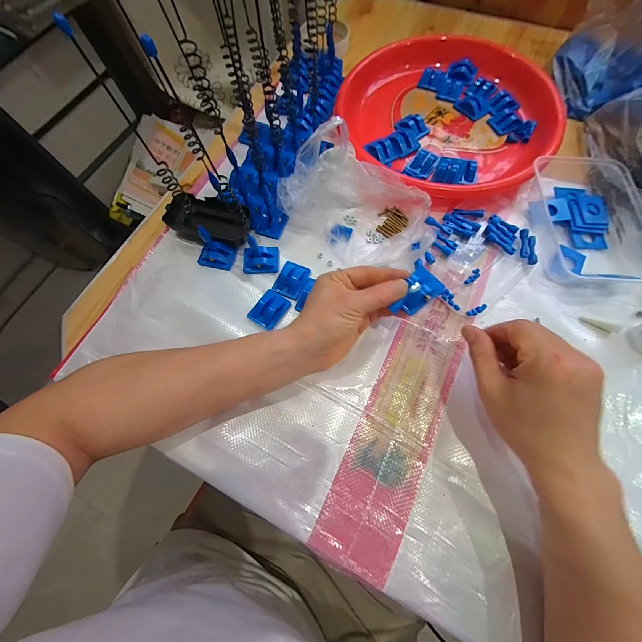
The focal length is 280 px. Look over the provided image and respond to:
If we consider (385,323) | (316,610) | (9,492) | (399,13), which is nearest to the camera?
(9,492)

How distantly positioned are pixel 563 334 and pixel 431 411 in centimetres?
17.4

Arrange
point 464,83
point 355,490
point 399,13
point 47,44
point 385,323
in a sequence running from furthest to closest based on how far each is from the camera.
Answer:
point 47,44 → point 399,13 → point 464,83 → point 385,323 → point 355,490

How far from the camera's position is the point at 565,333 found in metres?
0.310

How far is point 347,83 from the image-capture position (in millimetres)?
409

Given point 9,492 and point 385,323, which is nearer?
point 9,492

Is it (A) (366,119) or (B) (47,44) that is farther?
(B) (47,44)

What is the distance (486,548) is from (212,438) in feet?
0.902

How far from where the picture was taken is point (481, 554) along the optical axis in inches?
9.83

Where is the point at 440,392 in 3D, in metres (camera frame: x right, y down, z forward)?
(0.125, 0.075, 0.295)

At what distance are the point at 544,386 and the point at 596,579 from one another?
12.6 centimetres

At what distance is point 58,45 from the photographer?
0.711 metres

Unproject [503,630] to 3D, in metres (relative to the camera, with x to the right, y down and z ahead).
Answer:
(0.151, 0.256, 0.233)

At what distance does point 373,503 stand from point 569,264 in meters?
0.349

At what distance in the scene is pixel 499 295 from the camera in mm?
332

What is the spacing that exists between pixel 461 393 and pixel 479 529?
0.396 ft

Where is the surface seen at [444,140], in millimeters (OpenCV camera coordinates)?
(181, -264, 413)

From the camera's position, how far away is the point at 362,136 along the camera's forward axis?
422 mm

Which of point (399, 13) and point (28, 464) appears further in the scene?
point (399, 13)

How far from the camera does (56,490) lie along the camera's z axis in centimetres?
19.2

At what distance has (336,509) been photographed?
0.264 metres

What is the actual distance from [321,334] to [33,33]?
3.424 ft

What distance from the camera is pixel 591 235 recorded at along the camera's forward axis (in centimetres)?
35.2
